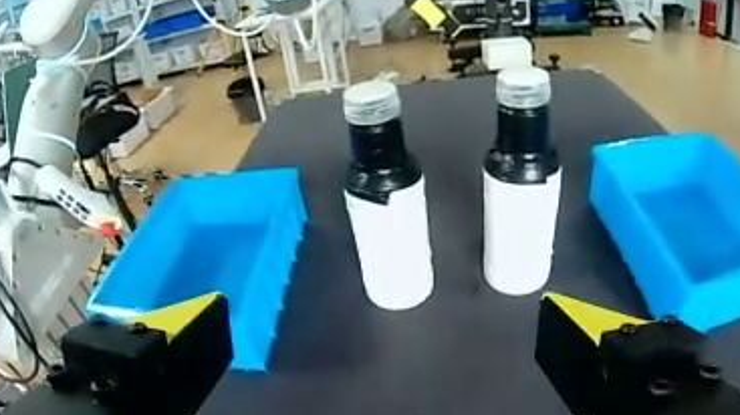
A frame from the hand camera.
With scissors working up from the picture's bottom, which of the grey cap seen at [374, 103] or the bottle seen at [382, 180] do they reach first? The bottle
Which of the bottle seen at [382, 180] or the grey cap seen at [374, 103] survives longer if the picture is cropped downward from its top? The bottle
